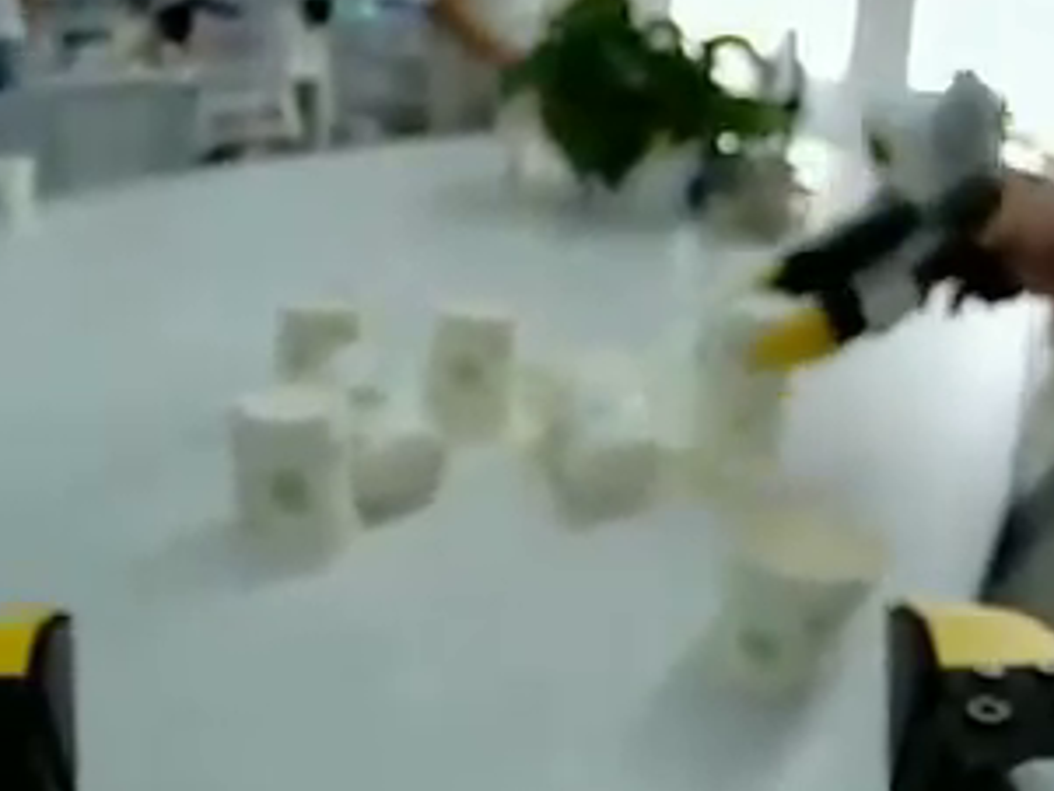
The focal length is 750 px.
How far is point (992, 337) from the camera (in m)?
0.673
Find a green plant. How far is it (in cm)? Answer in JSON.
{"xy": [621, 89], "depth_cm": 87.0}
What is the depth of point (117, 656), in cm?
28.0
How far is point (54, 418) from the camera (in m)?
0.456
